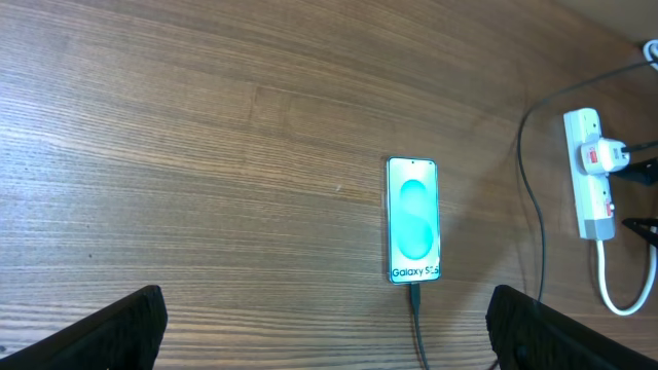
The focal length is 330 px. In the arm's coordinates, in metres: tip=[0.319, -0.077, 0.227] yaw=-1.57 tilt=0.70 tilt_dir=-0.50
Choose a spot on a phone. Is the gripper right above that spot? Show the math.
Phone: pixel (412, 173)
Spot straight below the gripper: (232, 253)
Error right in the image ≈ 0.202 m
Error up in the image ≈ 0.093 m
Image right, in the arm's axes = (cos(yaw), sin(yaw)) = (cos(-1.57), sin(-1.57)) = (0.001, -1.000)
Image up, in the arm's axes = (-sin(yaw), cos(yaw)) = (1.000, 0.001)
Move = error right × image right + error up × image up = 0.202 × (0.001, -1.000) + 0.093 × (1.000, 0.001) = (0.093, -0.202) m
Goal = tip + move = (0.319, -0.077) + (0.093, -0.202) = (0.412, -0.279) m
Distance to move = √(0.093² + (-0.202)²) = 0.222 m
Lined up (within 0.02 m)? 0.222 ≥ 0.02, so no
